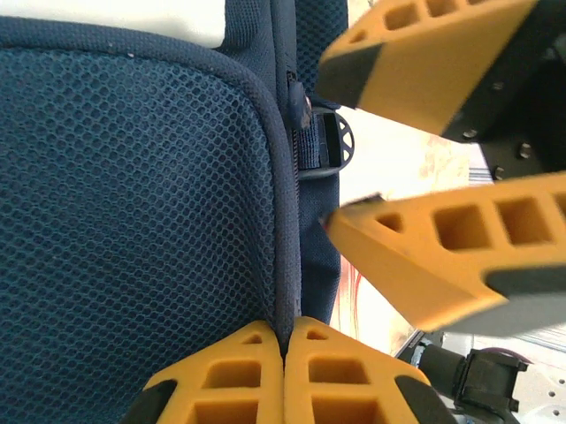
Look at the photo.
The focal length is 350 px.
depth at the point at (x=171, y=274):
8.9 centimetres.
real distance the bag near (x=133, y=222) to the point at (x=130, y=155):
1.6 centimetres.
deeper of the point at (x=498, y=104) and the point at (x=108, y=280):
The point at (x=498, y=104).
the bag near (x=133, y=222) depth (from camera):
8.5 centimetres.
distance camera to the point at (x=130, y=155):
8.2 centimetres.
